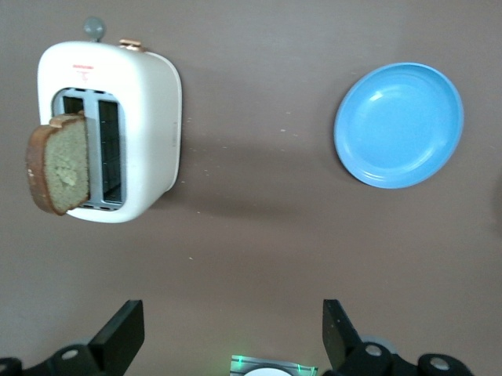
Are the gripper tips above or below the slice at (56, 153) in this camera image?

Below

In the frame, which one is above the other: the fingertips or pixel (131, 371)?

The fingertips

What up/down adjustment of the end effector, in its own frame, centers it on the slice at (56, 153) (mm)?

89 up

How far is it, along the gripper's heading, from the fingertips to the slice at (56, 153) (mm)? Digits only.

164

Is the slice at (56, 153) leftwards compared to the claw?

Yes

